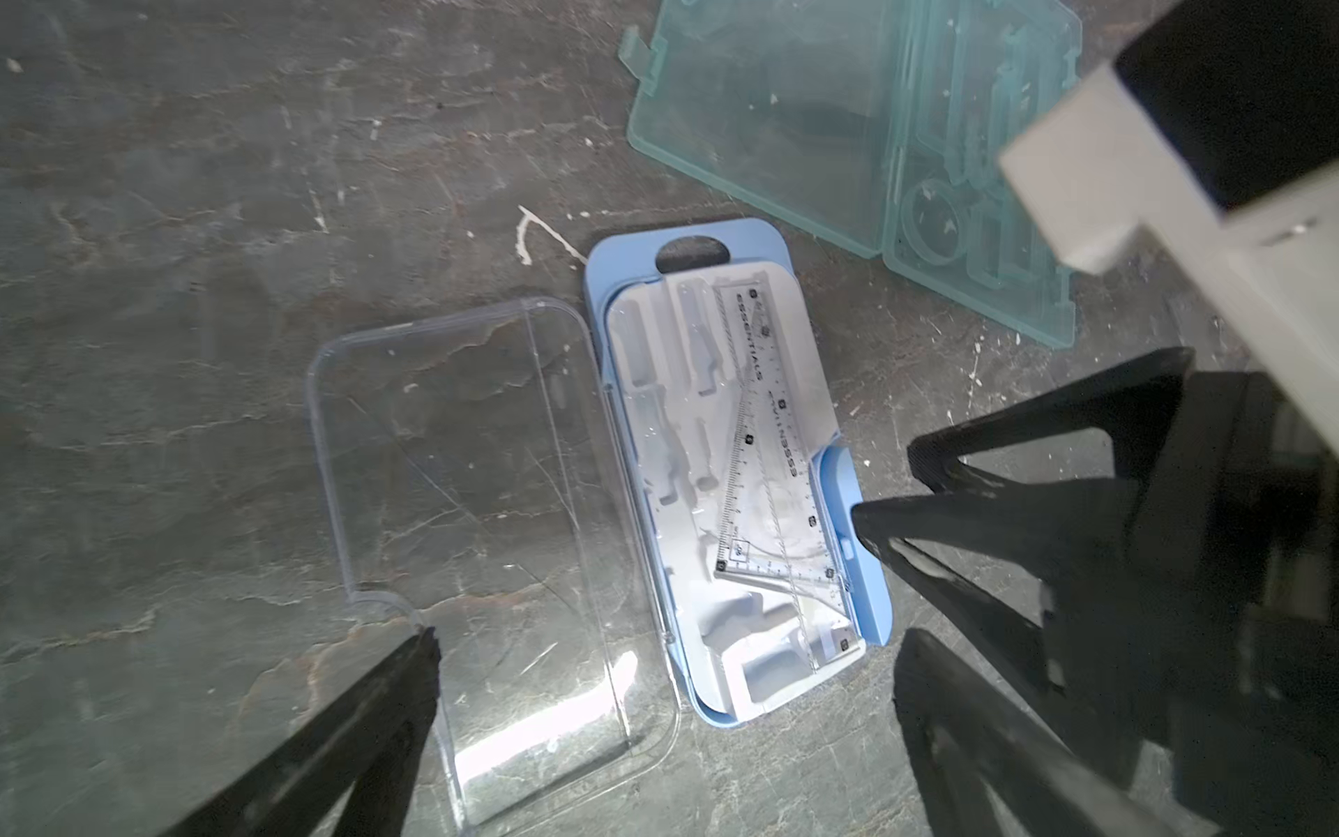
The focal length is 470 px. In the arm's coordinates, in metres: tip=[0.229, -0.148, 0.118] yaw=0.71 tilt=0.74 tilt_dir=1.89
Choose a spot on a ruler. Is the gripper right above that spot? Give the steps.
Ruler: pixel (774, 553)
Where the gripper would land: (585, 583)
Offset right in the image ≈ 0.081 m
Offset up in the image ≈ 0.010 m
Image right, in the arm's axes = (cos(yaw), sin(yaw)) = (cos(0.71), sin(0.71)) = (0.758, 0.652)
Image up, in the arm's axes = (-sin(yaw), cos(yaw)) = (-0.652, 0.758)
Move = offset right * image right + offset up * image up = 0.081 * (0.758, 0.652) + 0.010 * (-0.652, 0.758) = (0.055, 0.060) m
Goal = tip + move = (0.229, -0.148) + (0.055, 0.060) = (0.284, -0.088) m
Length of the move = sqrt(0.055^2 + 0.060^2) = 0.081 m
Lined up (within 0.02 m)? 0.081 >= 0.02, so no
